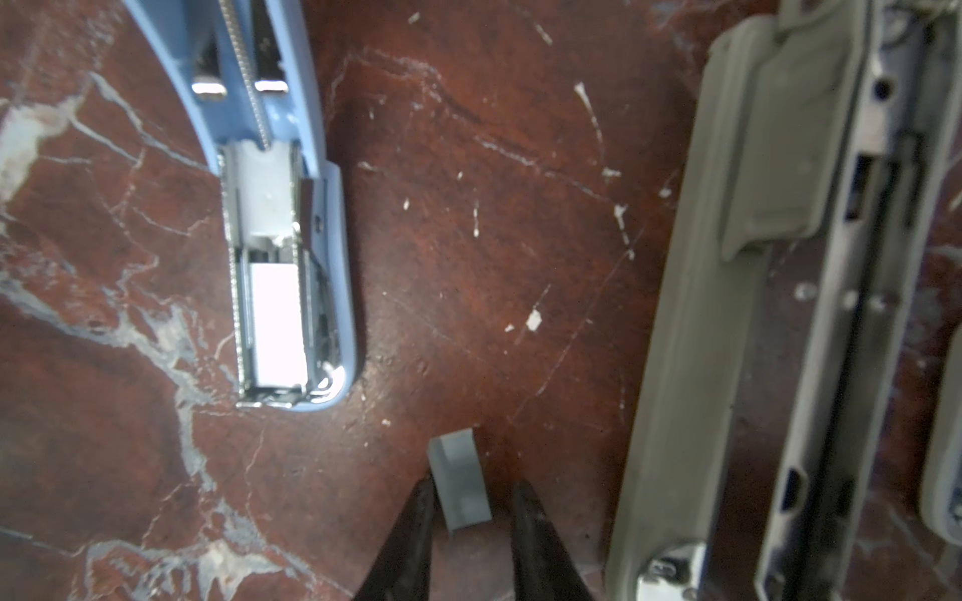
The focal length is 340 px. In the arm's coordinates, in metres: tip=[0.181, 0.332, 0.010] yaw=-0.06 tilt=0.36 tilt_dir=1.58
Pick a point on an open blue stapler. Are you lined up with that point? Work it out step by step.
Open blue stapler: pixel (275, 311)
Going straight down, the gripper lands at: (465, 490)
Gap right in the picture ≈ -0.042 m
Gap up in the picture ≈ 0.051 m
Picture right, in the arm's axes = (cos(yaw), sin(yaw)) = (cos(-0.06), sin(-0.06)) = (0.998, -0.060)
Picture up, in the arm's axes = (-sin(yaw), cos(yaw)) = (0.060, 0.998)
Move = gap right × picture right + gap up × picture up = -0.042 × (0.998, -0.060) + 0.051 × (0.060, 0.998) = (-0.039, 0.053) m
Goal = tip + move = (0.181, 0.332) + (-0.039, 0.053) = (0.142, 0.385) m
Length of the move = √((-0.039)² + 0.053²) = 0.066 m
Lined up (within 0.02 m)? 0.066 ≥ 0.02, so no
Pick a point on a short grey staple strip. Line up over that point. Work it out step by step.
Short grey staple strip: pixel (462, 480)
Going straight down, the gripper lands at: (465, 490)
Gap right in the picture ≈ -0.001 m
Gap up in the picture ≈ 0.003 m
Picture right, in the arm's axes = (cos(yaw), sin(yaw)) = (cos(-0.06), sin(-0.06)) = (0.998, -0.060)
Picture up, in the arm's axes = (-sin(yaw), cos(yaw)) = (0.060, 0.998)
Move = gap right × picture right + gap up × picture up = -0.001 × (0.998, -0.060) + 0.003 × (0.060, 0.998) = (-0.001, 0.003) m
Goal = tip + move = (0.181, 0.332) + (-0.001, 0.003) = (0.180, 0.335) m
Length of the move = √((-0.001)² + 0.003²) = 0.003 m
Lined up before moving (within 0.02 m)? 0.003 < 0.02, so yes
